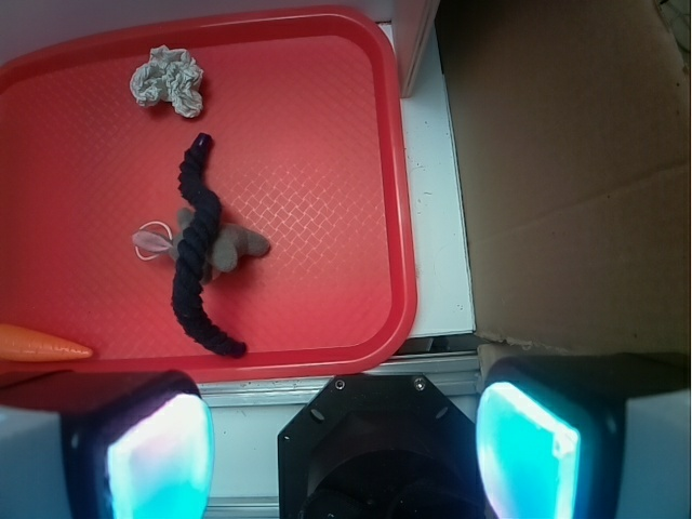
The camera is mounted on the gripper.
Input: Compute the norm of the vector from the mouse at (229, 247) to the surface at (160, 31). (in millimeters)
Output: 227 mm.
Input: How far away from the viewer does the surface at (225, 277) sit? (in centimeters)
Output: 29.8 cm.
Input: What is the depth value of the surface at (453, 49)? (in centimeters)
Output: 28.7 cm.
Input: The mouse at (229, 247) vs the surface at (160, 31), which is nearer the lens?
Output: The mouse at (229, 247).
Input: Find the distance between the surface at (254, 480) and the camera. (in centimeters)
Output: 28.4 cm.
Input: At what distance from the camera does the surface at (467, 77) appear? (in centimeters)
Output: 26.6 cm.
